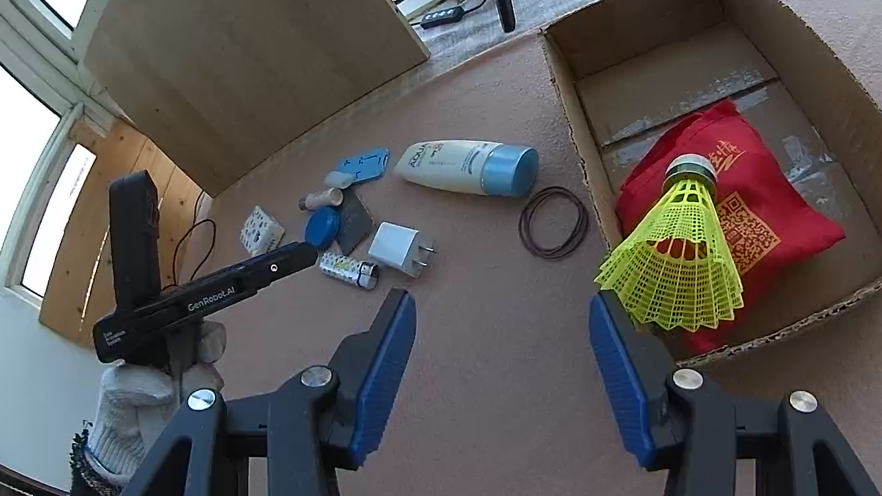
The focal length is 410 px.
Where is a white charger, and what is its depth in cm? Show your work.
Location: (397, 247)
Opposite edges: (394, 268), (410, 228)
Apparent span = sqrt((410 - 394)^2 + (268 - 228)^2) = 43 px
Actual span ≈ 3.5 cm
Depth = focal length * actual span / apparent span = 410 * 3.5 / 43 = 33.4 cm
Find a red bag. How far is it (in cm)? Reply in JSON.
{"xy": [771, 229], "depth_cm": 16.5}
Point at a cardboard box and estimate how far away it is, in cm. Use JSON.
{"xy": [698, 34], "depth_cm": 29.7}
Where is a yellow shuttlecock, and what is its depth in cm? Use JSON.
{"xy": [672, 273], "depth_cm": 16.1}
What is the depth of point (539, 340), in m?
0.253
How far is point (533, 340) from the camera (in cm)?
25.4
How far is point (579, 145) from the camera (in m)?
0.240
